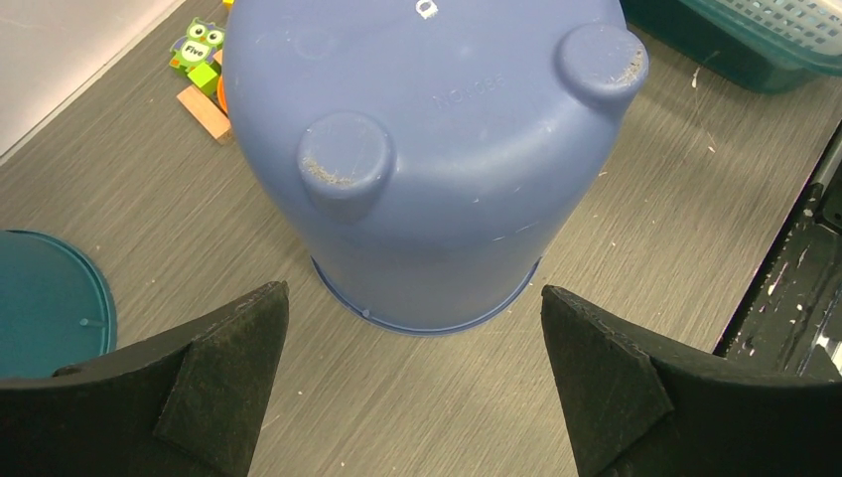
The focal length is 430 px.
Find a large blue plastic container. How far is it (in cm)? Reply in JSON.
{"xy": [428, 111], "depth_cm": 16.7}
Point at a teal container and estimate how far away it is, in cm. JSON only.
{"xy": [57, 302], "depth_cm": 36.1}
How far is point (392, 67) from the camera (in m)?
0.173
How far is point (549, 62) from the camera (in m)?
0.173
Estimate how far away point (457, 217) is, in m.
0.170
